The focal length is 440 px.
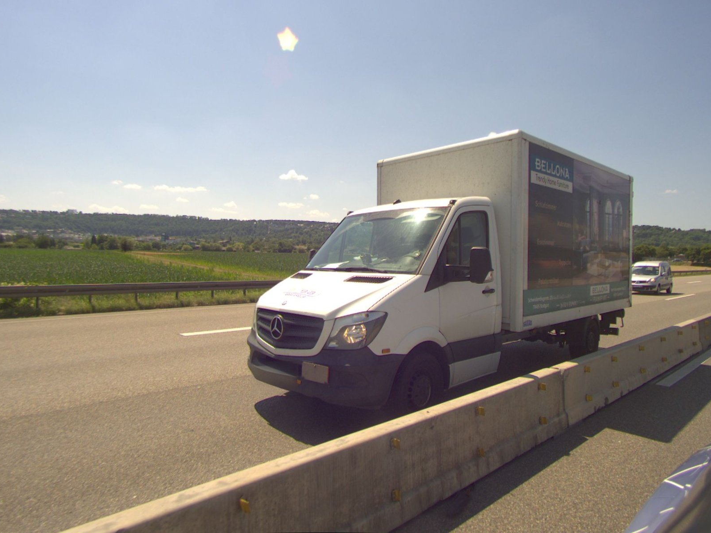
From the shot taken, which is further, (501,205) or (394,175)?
(394,175)

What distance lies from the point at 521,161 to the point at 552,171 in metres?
0.59

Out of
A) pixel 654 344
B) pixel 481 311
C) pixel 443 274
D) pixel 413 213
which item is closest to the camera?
pixel 443 274

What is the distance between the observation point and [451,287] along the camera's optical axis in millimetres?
4474

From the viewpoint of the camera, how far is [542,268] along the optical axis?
549 centimetres

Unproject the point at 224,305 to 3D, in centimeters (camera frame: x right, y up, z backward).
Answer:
(-432, -125, -1426)

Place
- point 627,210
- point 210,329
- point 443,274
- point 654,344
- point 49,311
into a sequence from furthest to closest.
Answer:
point 49,311, point 210,329, point 627,210, point 654,344, point 443,274

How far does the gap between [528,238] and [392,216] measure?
63.0 inches

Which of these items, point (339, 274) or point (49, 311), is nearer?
point (339, 274)

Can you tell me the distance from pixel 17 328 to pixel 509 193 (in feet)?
32.9

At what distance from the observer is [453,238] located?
4.60m

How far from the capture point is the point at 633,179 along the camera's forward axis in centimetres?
791

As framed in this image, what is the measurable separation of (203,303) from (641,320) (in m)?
12.9

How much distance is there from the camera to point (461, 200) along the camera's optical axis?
5019mm

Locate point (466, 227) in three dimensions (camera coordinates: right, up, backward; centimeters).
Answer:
(117, 40, -474)

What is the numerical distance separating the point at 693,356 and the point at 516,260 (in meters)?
4.44

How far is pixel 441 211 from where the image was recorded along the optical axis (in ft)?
16.5

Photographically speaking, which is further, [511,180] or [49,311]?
[49,311]

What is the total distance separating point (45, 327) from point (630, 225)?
460 inches

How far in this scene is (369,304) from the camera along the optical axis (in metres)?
4.14

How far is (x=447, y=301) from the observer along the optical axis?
4.41 metres

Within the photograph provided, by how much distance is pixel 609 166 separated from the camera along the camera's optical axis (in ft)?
23.3

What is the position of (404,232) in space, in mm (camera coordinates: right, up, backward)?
(692, 470, -6362)
